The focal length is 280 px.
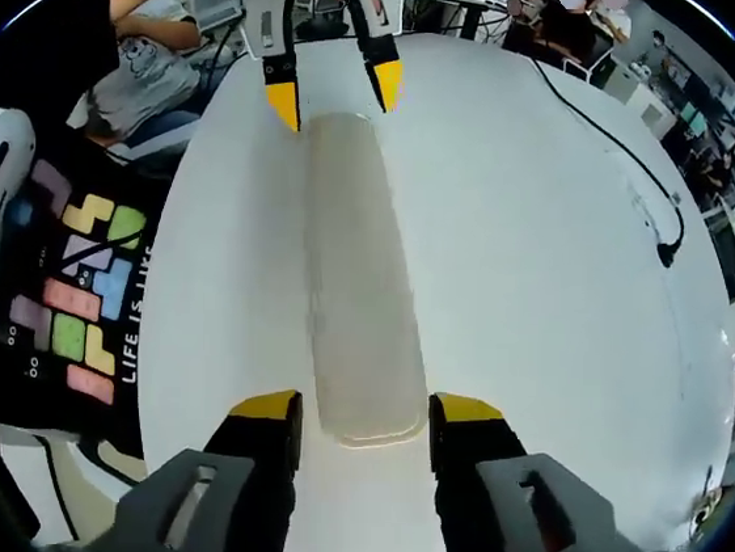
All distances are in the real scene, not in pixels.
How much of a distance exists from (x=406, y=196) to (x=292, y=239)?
0.305 ft

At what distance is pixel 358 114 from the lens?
24.7 cm

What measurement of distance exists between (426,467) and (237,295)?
0.532ft

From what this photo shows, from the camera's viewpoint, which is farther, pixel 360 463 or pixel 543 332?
pixel 543 332

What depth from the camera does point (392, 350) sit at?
16.2 cm

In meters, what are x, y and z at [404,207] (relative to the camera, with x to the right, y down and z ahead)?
(0.028, -0.051, 0.203)

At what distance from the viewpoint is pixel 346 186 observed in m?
0.207

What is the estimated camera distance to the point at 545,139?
264 mm

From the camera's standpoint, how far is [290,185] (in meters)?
0.206

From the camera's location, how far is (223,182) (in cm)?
20.6

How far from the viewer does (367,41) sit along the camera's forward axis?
0.446 feet

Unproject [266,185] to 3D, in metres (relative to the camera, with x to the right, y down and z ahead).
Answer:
(-0.082, -0.073, 0.206)

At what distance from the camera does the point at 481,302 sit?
17.7 centimetres

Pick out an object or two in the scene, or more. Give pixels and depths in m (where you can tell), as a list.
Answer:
- black cable [666, 253]
- wide white table [541, 258]: 0.194 m

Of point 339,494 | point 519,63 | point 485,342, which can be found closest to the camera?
point 339,494

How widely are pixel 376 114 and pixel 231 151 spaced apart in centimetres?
15.0

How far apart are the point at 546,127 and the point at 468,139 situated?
0.521ft

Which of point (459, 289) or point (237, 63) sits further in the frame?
point (237, 63)
